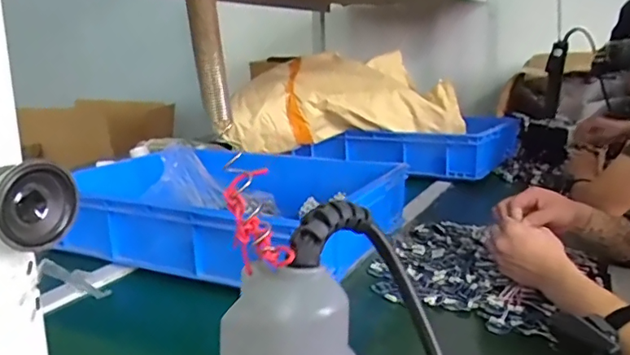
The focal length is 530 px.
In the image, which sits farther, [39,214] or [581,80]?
[581,80]

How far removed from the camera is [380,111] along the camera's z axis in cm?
148.3

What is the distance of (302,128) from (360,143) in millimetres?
167

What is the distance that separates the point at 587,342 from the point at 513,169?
101.3 centimetres

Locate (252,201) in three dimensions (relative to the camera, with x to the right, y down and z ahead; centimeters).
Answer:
(-11.5, 4.4, 96.9)

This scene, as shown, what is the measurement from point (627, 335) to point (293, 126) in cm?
101.4

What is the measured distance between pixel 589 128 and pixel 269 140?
84.8 cm

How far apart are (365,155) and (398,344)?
2.855 feet

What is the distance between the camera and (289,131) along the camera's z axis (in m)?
1.429

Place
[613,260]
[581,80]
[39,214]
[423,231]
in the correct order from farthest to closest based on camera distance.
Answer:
1. [581,80]
2. [423,231]
3. [613,260]
4. [39,214]

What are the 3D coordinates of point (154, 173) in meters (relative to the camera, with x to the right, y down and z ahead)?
(-0.350, -0.010, 1.146)

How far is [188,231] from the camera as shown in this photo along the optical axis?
799mm

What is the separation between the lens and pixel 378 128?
1.444 m

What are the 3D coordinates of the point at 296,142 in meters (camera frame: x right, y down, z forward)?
(-0.051, -0.098, 1.459)

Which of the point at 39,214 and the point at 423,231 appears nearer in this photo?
the point at 39,214

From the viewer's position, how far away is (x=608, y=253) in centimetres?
87.2

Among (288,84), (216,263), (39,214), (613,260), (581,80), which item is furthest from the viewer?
(581,80)

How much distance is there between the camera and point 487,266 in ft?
2.692

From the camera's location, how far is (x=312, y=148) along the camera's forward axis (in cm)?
151.4

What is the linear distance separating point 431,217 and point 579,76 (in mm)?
1132

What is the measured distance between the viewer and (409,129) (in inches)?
57.39

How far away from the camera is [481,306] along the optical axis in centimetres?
71.6

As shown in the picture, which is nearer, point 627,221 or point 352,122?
point 627,221
